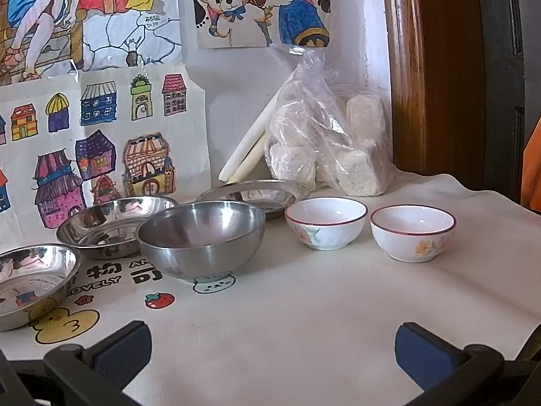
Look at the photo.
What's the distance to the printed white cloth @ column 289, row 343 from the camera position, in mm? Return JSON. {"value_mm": 260}
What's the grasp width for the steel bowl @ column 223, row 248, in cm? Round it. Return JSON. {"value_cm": 11}
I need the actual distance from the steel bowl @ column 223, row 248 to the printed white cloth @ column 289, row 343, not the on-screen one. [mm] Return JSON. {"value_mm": 101}
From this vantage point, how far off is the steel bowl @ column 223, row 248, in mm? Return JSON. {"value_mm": 317}
